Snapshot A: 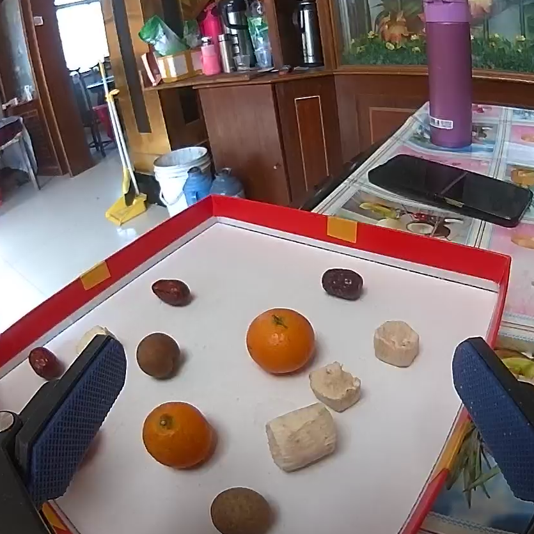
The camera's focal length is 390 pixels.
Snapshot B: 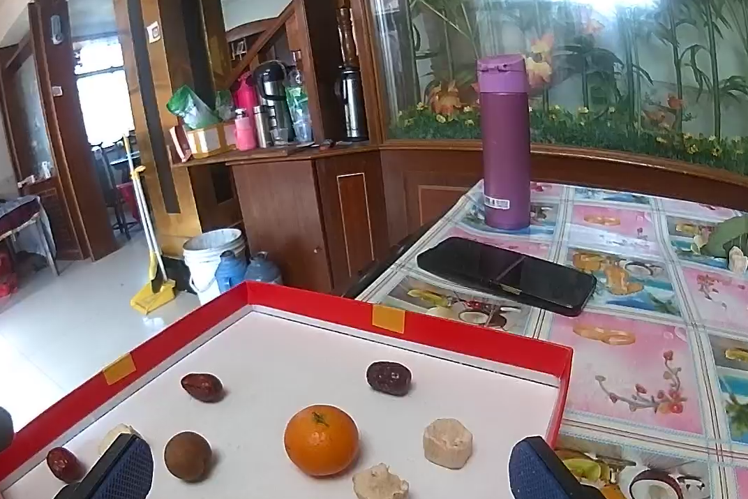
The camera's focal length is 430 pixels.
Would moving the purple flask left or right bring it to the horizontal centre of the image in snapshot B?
Left
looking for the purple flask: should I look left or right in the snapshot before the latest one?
Right
